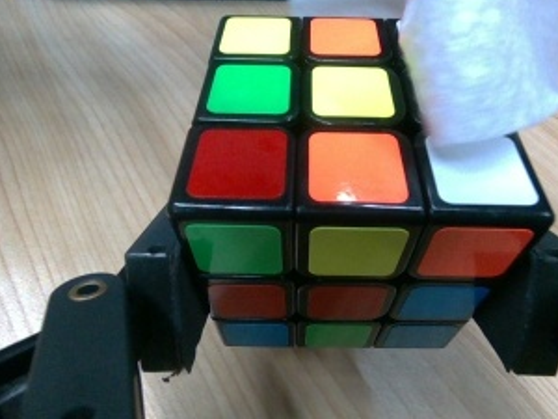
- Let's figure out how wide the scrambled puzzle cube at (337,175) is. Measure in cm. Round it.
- 6 centimetres
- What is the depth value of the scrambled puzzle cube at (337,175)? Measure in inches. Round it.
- 3 inches
